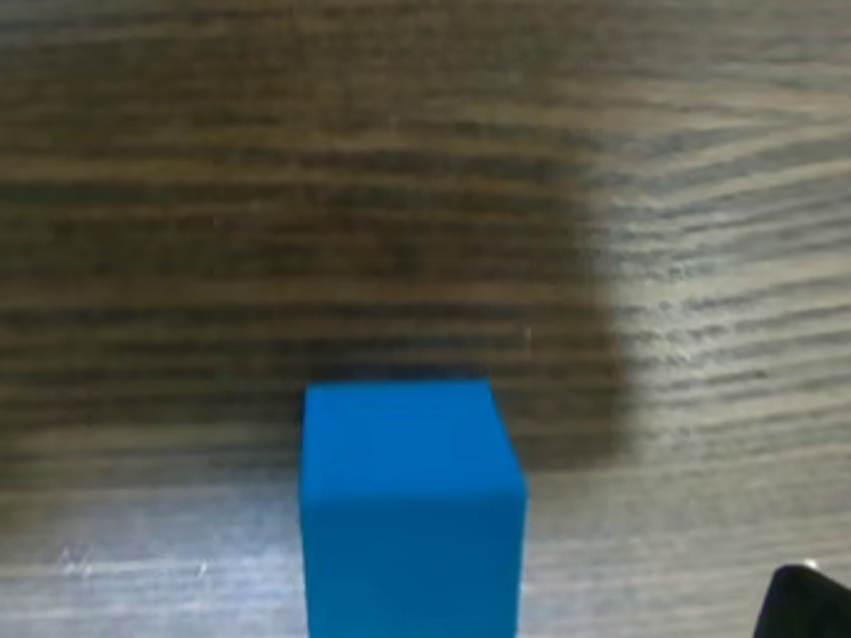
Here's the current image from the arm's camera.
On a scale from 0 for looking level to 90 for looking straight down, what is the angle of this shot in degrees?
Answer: Roughly 68°.
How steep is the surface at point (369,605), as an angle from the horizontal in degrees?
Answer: Roughly 1°.
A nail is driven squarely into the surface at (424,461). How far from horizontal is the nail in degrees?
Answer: Roughly 2°.
